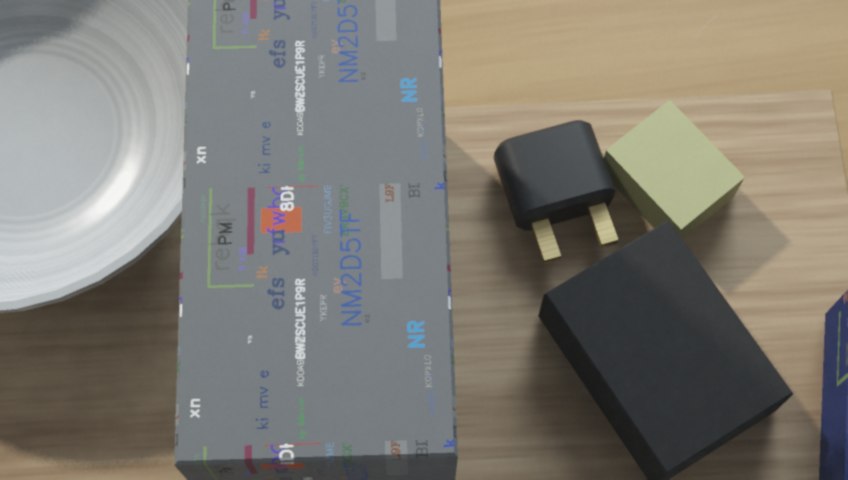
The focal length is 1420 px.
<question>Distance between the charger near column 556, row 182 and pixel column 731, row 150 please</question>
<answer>That's roughly 3.0 in.</answer>
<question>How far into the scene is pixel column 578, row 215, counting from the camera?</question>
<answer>The camera is 20.8 in from pixel column 578, row 215.</answer>
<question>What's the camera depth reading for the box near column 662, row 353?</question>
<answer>Its depth is about 19.1 in.</answer>
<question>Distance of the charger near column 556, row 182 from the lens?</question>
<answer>About 20.3 in from the camera.</answer>
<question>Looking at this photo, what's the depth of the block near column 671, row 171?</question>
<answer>20.4 in or so.</answer>
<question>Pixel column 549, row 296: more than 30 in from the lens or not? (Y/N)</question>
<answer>N</answer>
